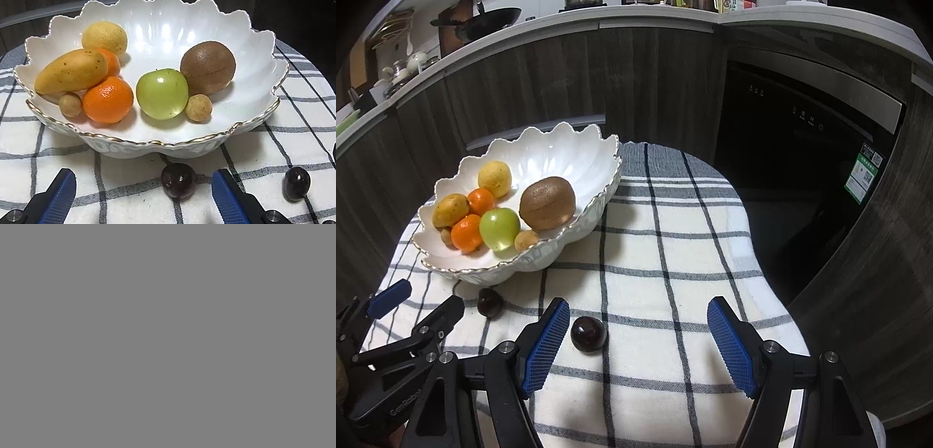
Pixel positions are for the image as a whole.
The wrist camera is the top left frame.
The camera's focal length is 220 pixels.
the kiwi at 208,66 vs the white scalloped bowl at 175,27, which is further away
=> the white scalloped bowl
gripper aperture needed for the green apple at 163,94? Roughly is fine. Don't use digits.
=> forty-six millimetres
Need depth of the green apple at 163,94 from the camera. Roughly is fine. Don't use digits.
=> one hundred eighty-six millimetres
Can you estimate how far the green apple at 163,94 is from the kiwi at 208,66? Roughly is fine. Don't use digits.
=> fifty-five millimetres
